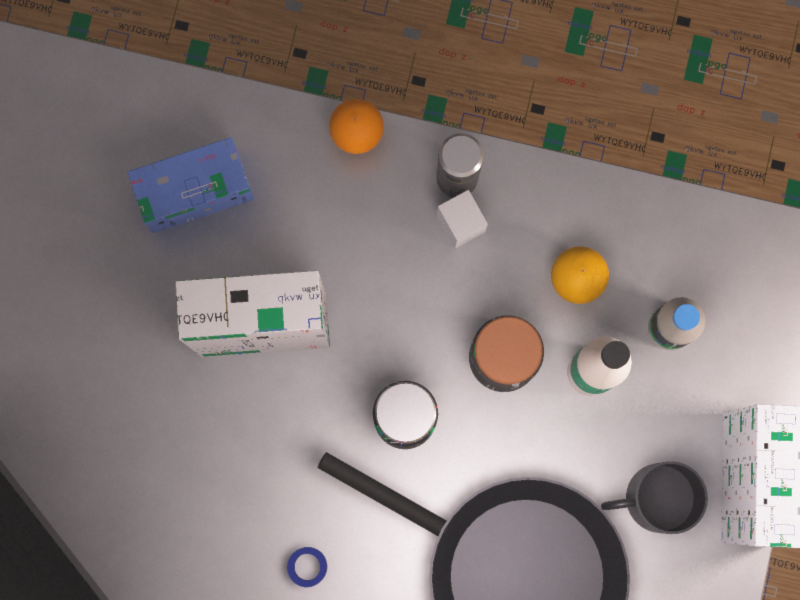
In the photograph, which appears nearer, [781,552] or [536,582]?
[536,582]

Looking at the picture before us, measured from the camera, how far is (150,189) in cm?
191.7

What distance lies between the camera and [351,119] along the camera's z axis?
1938 millimetres

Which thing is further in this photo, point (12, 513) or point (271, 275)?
point (12, 513)

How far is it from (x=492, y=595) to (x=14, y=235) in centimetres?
74.6

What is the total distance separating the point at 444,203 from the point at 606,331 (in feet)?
0.855

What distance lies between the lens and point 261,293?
1756 mm

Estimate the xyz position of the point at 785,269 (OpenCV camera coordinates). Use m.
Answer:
(0.484, -0.038, 1.978)

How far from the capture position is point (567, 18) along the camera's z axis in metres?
2.853

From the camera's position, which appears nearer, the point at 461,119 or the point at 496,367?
the point at 496,367

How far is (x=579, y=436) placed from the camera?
6.400 feet

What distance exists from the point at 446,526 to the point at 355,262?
0.349m

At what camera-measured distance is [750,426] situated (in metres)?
1.797

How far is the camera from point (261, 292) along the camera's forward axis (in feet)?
5.762

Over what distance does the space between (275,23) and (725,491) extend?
133.9cm

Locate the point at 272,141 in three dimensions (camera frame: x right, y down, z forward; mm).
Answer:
(-162, -201, 1999)

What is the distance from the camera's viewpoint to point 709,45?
9.340 feet
